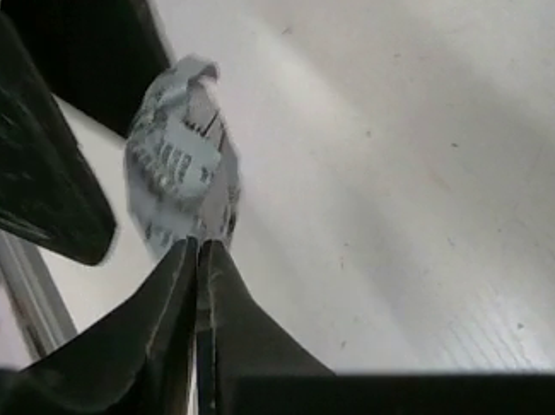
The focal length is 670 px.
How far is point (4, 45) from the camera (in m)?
0.14
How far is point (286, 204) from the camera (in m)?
0.31
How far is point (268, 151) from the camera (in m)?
0.32
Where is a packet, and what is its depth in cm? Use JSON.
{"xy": [181, 168], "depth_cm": 17.2}
